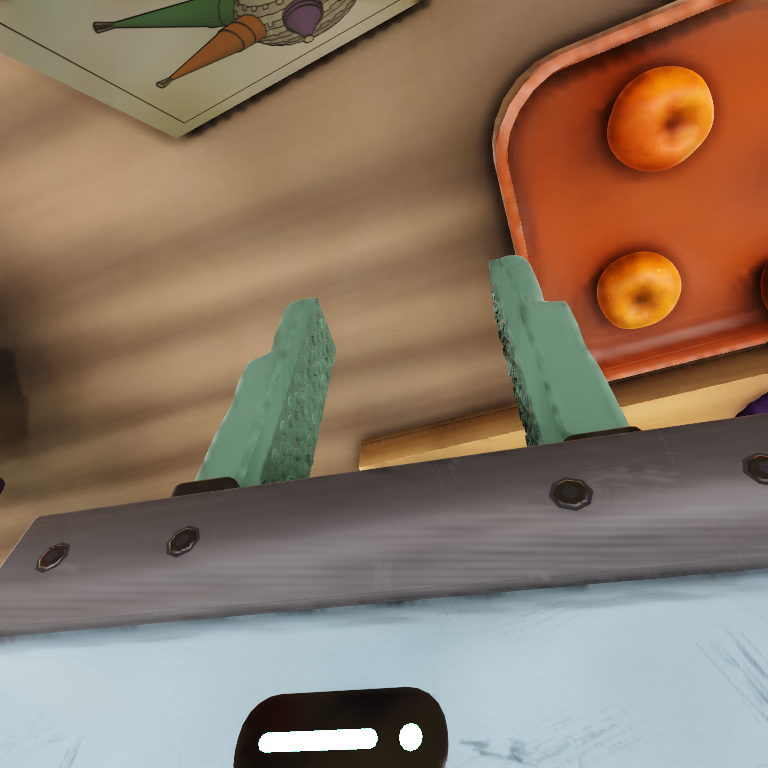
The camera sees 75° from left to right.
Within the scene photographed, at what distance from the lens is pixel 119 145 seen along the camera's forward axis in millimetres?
218

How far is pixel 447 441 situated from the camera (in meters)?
0.29

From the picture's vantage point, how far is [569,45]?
183mm

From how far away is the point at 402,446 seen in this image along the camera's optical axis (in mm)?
300

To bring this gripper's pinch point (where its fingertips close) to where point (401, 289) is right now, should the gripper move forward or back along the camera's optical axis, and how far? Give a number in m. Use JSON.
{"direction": "forward", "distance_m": 0.103}

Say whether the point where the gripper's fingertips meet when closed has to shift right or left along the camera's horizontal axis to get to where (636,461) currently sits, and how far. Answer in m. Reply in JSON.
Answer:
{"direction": "right", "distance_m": 0.023}

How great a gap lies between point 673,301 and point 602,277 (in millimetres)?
31

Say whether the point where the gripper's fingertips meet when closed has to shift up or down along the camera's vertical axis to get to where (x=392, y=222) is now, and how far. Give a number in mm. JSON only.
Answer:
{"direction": "up", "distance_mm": 52}

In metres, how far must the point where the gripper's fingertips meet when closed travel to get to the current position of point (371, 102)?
0.11

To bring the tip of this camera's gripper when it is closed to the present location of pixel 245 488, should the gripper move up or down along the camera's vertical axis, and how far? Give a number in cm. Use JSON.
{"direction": "down", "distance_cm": 3.8}

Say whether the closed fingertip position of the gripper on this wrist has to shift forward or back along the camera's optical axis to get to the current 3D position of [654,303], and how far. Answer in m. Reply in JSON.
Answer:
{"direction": "forward", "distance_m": 0.064}

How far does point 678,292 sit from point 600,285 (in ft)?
0.10

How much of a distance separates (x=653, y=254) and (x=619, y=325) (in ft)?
0.11

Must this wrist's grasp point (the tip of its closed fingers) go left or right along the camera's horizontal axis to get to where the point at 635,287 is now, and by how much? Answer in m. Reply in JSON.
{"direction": "right", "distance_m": 0.101}

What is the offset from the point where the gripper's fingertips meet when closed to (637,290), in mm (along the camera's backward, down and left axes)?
(-64, -17, -102)

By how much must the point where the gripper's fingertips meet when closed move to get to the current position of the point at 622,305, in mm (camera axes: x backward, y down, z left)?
(-68, -11, -98)

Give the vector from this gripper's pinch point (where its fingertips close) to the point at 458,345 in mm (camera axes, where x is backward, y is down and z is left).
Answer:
(-121, 2, -34)

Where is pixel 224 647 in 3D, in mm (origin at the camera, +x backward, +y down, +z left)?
(-53, 28, 17)

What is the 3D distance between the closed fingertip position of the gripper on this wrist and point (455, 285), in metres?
0.11

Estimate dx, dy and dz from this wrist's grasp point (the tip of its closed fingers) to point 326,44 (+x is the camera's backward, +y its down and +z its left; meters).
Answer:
(-0.033, -0.102, 0.028)
